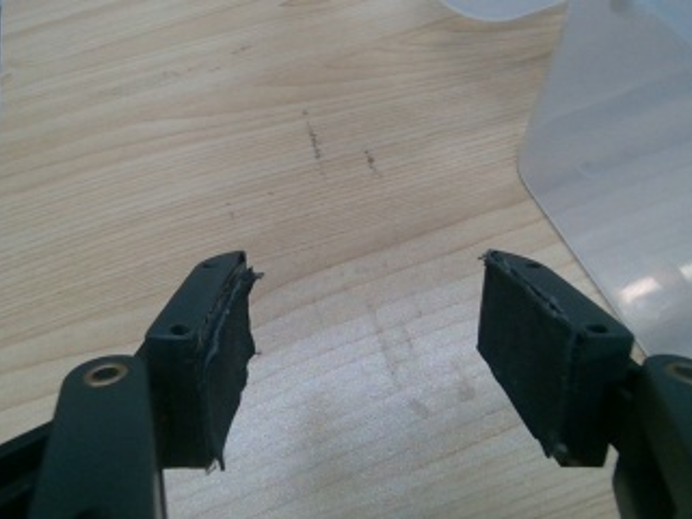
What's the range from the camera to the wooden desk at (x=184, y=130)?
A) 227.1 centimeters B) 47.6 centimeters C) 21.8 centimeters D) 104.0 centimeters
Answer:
C
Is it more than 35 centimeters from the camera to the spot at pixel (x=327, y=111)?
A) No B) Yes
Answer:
A
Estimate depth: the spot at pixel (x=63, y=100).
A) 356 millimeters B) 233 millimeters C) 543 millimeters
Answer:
B
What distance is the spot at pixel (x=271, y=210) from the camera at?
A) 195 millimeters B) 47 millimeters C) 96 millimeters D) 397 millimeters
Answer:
A
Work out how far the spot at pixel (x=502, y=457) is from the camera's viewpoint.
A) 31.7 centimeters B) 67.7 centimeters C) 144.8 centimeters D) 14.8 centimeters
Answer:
D
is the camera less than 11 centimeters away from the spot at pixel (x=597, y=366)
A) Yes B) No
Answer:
A
